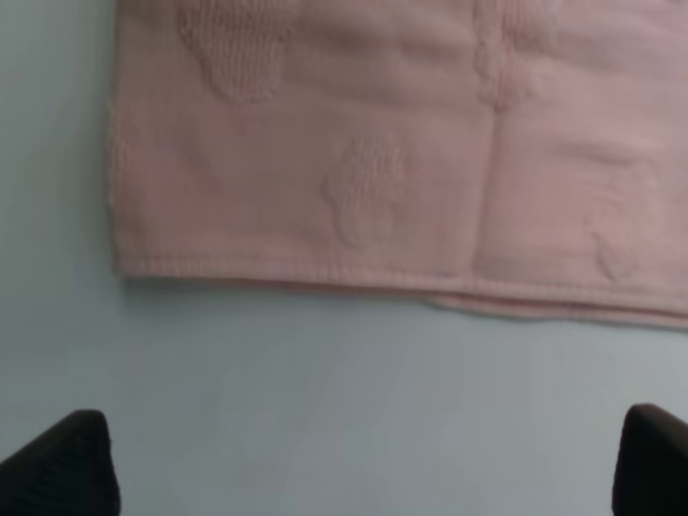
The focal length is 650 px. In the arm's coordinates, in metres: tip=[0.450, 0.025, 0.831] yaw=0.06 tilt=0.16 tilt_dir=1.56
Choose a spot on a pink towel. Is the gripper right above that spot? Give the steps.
Pink towel: at (474, 155)
Going straight down, the gripper lands at: (340, 281)
Gap right in the picture ≈ 0.045 m
Gap up in the picture ≈ 0.041 m
Picture right, in the arm's axes = (cos(yaw), sin(yaw)) = (cos(0.06), sin(0.06)) = (0.998, 0.060)
Picture up, in the arm's axes = (-sin(yaw), cos(yaw)) = (-0.060, 0.998)
Move = gap right × picture right + gap up × picture up = 0.045 × (0.998, 0.060) + 0.041 × (-0.060, 0.998) = (0.042, 0.044) m
Target = tip + move = (0.450, 0.025) + (0.042, 0.044) = (0.492, 0.069) m
Distance to move = √(0.042² + 0.044²) = 0.061 m
Lined up (within 0.02 m)? 0.061 ≥ 0.02, so no
